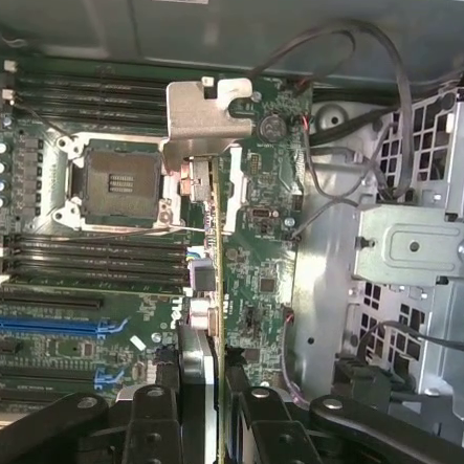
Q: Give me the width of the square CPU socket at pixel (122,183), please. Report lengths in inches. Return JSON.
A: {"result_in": 2.2}
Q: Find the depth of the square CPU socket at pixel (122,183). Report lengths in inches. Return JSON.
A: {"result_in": 12.6}
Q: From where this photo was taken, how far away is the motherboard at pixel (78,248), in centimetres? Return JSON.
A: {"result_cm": 32.3}
